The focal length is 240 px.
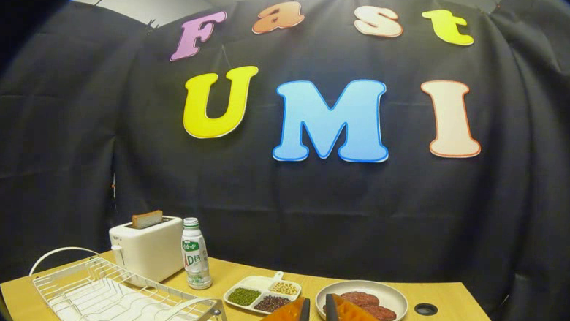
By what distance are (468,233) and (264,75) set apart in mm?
912

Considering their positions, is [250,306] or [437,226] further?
[437,226]

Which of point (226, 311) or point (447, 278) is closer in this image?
point (226, 311)

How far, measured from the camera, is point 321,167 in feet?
2.352

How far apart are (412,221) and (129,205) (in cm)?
111.2

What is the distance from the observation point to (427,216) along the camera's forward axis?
596 millimetres

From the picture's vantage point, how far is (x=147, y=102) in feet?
3.111

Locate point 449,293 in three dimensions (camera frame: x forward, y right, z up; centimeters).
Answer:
(39.3, 39.6, -35.9)

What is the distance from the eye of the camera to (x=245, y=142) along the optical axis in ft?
2.614

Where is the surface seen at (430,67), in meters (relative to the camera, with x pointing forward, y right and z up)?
(0.662, 0.472, 0.400)

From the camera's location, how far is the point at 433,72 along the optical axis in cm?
65.6

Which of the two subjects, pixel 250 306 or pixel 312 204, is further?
pixel 312 204

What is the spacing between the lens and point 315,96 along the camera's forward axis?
2.480ft

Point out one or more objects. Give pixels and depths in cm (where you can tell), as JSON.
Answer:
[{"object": "toaster", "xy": [147, 252], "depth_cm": 46.7}, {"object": "white wire dish rack", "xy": [118, 311]}]

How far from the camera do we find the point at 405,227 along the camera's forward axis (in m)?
0.612

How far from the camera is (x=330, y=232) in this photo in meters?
0.679

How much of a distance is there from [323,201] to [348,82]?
1.478 ft

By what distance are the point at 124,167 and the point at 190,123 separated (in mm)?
417
